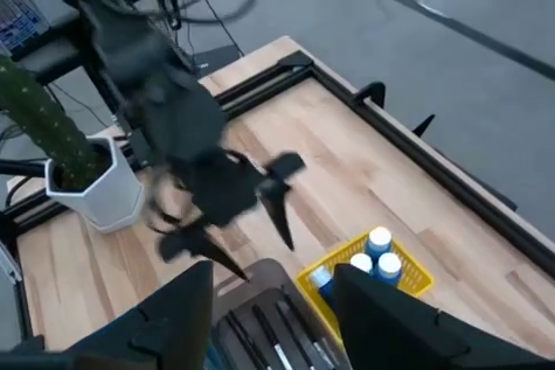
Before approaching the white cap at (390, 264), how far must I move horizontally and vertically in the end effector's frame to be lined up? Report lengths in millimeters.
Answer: right 180; down 173
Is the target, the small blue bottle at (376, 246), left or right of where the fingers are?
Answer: right
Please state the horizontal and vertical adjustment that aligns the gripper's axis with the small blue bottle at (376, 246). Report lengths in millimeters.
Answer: right 170; down 161
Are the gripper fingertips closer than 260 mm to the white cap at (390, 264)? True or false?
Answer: False
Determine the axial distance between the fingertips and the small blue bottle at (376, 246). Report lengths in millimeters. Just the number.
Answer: 354
